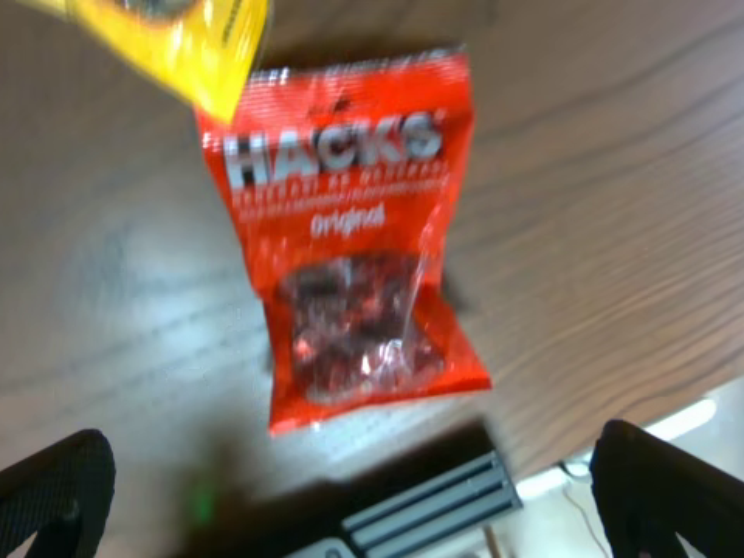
To slip past the yellow packet located at (192, 47) without contact, should the gripper travel along the left or right part of the frame?
(A) left (B) right
(B)

Sliding the red packet located at (338, 155) straight sideways in the image until it meets the yellow packet located at (192, 47), which direction would it travel: right or left?
(A) left (B) right
(A)

